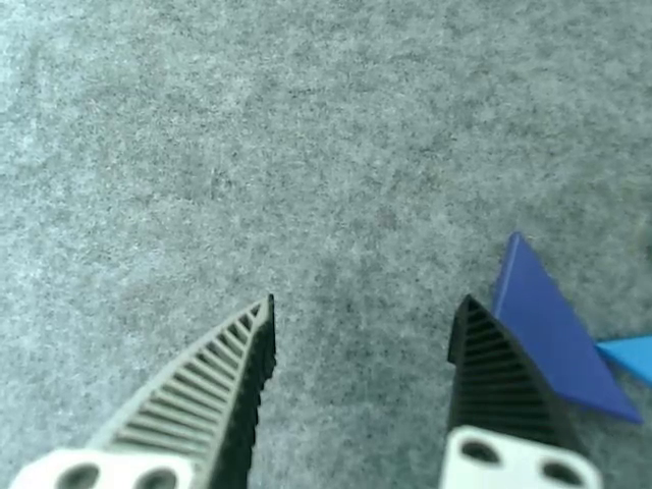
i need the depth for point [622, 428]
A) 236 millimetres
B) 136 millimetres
B) 136 millimetres
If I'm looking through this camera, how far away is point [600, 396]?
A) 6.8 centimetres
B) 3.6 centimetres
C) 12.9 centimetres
C) 12.9 centimetres
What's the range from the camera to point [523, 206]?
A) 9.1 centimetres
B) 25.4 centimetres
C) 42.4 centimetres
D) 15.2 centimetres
D) 15.2 centimetres
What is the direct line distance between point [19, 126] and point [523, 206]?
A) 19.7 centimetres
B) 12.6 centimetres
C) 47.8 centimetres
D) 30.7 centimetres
A) 19.7 centimetres
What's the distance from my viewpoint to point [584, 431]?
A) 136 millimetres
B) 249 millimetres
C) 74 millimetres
A) 136 millimetres
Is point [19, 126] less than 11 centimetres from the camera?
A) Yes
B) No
B) No
